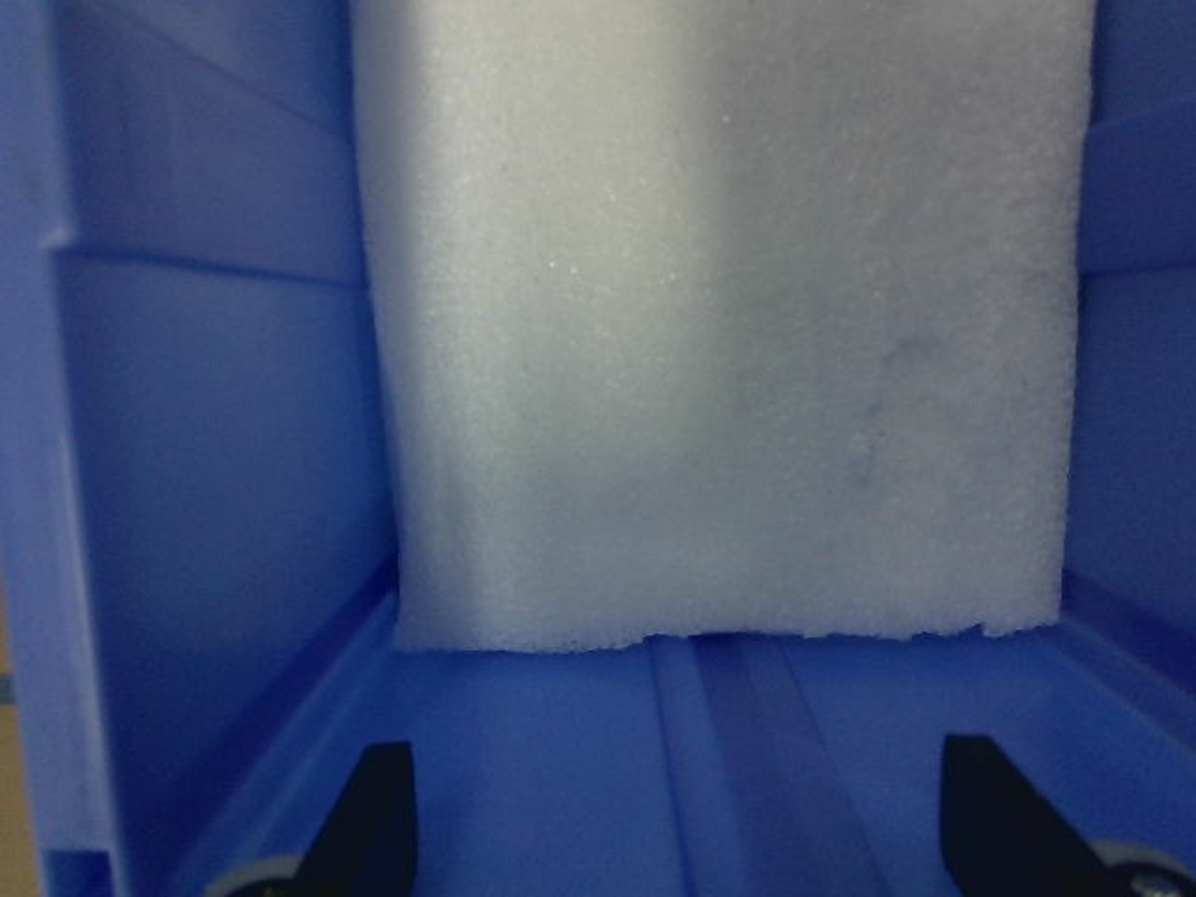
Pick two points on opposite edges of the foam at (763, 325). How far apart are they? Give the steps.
Physical size ≈ 16.4 cm
Opposite edges: (380, 325), (1075, 325)
Size in the image = 1075 - 380 = 695 px
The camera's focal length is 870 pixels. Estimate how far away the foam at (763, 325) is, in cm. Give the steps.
Depth = focal length · physical size / size in the image = 870 · 16.4 / 695 = 20.5 cm
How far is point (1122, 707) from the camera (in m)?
0.19
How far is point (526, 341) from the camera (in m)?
0.20
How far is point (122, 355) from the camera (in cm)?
11.1
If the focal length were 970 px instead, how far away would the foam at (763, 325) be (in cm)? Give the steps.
Depth = focal length · physical size / size in the image = 970 · 16.4 / 695 = 22.9 cm
